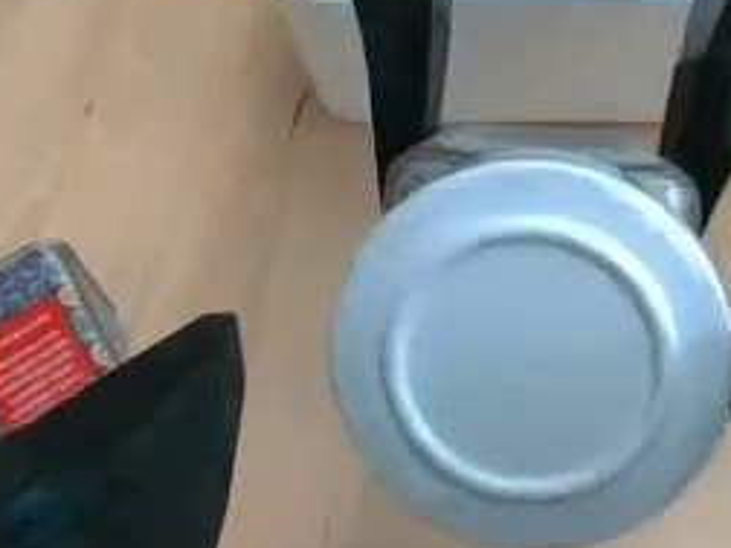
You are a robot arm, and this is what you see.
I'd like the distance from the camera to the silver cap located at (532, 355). 10.0 cm.
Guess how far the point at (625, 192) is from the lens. 9.9 cm.
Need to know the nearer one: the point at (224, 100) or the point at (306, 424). The point at (306, 424).
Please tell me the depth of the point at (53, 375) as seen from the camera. 26.7 cm.
